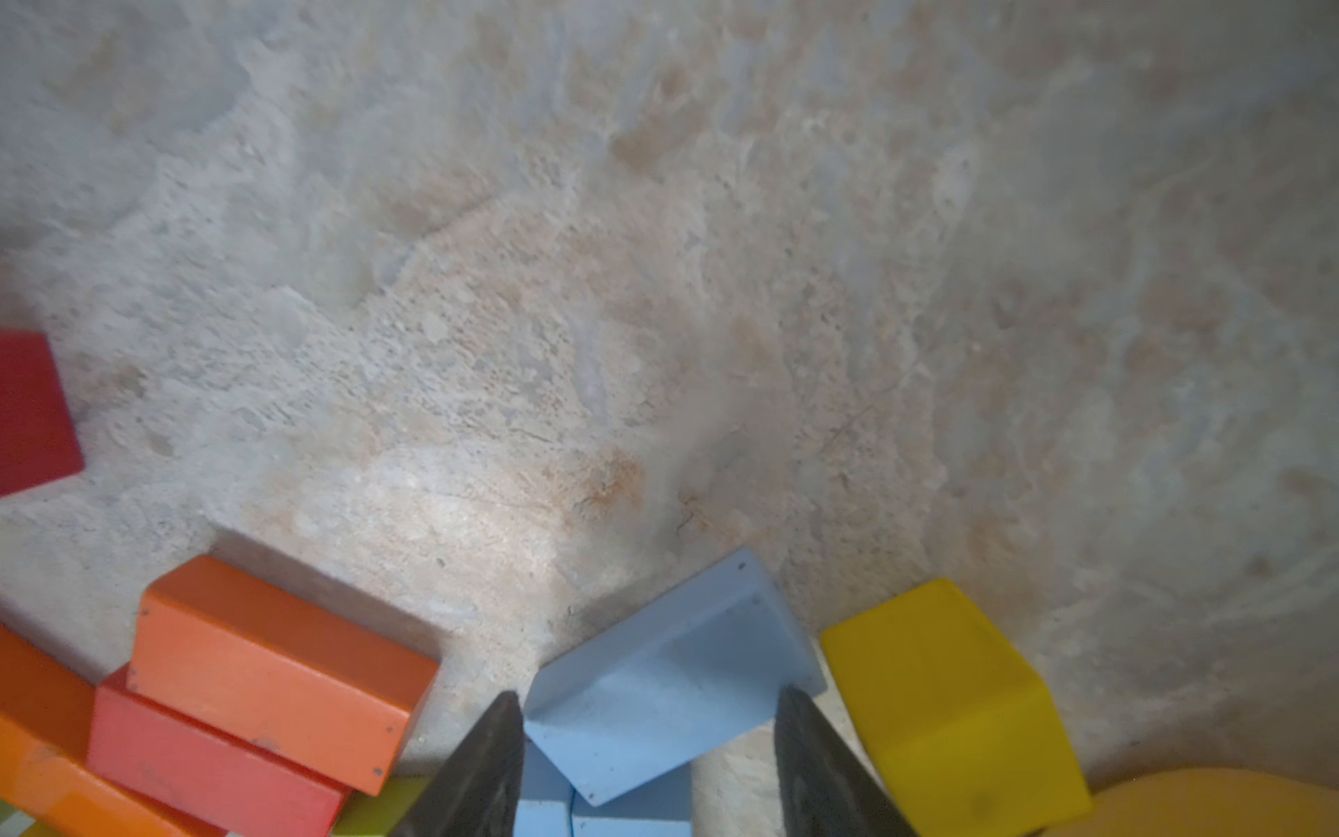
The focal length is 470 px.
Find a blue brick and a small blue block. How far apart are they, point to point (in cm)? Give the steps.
Blue brick: pixel (546, 792), depth ~ 11.4 cm
Small blue block: pixel (671, 684), depth ~ 9.8 cm
Offset in the image plane ~ 4.4 cm
Depth offset = 11.4 - 9.8 = 1.6 cm
Straight-line distance = sqrt(offset in the image plane**2 + depth offset**2) = sqrt(4.4**2 + 1.6**2) = 4.7 cm
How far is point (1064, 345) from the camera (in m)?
0.088
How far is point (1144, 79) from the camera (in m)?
0.076
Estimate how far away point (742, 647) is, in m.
0.094
